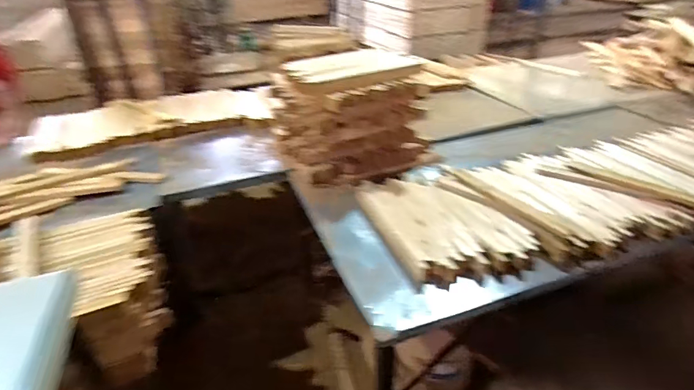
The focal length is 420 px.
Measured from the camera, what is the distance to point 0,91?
215.2 cm

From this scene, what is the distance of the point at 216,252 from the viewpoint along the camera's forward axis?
1990mm

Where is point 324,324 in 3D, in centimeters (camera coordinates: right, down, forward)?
(-10.3, 58.2, 187.9)

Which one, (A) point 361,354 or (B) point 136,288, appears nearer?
(B) point 136,288

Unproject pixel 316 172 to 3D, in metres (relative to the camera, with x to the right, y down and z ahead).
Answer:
(-0.117, -0.089, 1.629)

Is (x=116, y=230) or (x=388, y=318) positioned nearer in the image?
(x=388, y=318)

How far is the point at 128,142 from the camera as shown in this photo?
2.00m

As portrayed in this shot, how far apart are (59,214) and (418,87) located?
4.280 ft

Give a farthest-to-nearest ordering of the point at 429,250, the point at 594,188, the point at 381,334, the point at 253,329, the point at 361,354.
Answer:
the point at 253,329 → the point at 361,354 → the point at 594,188 → the point at 429,250 → the point at 381,334

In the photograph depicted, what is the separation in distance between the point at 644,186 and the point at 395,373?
1162mm

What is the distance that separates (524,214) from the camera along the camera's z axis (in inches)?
54.15

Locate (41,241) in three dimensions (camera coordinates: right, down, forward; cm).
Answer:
(-87.9, 13.3, 120.8)

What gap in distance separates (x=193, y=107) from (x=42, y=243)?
1.27 metres

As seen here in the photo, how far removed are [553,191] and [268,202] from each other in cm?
121.6

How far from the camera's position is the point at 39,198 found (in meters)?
1.55

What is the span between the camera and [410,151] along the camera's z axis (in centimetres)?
174.4

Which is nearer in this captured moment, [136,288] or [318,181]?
[136,288]

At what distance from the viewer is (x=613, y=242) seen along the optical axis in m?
1.21

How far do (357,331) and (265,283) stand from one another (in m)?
0.53

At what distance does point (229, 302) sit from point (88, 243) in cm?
84.7

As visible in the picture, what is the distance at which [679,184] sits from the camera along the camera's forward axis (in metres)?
1.49

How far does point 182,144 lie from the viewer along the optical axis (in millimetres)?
2037

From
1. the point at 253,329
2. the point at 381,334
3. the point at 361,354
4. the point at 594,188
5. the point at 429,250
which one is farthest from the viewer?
the point at 253,329
